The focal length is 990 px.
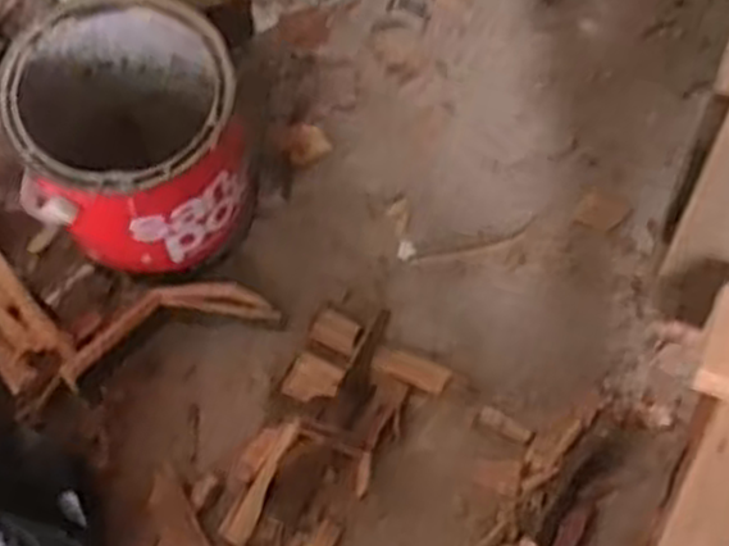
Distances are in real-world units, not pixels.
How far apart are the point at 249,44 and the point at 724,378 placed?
51.4 cm

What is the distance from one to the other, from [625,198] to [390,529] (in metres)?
0.330

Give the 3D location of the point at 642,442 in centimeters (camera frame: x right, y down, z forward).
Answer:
(19.7, 12.0, 68.9)

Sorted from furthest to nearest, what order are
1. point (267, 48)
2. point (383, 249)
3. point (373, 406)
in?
point (267, 48)
point (383, 249)
point (373, 406)

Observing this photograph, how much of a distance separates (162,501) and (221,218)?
0.666ft

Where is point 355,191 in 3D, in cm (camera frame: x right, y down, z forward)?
(-0.7, -6.6, 80.7)

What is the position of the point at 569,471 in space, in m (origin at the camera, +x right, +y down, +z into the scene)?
(0.143, 0.138, 0.680)

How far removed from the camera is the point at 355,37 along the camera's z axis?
882 mm

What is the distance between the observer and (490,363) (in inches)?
28.52

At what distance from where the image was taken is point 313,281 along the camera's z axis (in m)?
0.772

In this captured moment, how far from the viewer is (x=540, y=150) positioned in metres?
0.823

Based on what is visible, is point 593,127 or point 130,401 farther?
point 593,127

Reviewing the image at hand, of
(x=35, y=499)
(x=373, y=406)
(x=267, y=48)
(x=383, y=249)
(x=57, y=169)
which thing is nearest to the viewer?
(x=35, y=499)

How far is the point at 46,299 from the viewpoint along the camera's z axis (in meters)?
0.748

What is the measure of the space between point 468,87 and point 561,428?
320 mm

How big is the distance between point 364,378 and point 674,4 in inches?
18.20

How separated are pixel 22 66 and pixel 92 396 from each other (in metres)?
0.231

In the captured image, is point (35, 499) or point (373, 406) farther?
point (373, 406)

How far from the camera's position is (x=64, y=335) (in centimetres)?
72.2

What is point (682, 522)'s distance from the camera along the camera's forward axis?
510 millimetres

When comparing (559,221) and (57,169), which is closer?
(57,169)

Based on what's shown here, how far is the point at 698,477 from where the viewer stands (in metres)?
0.517

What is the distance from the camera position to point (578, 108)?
840 millimetres
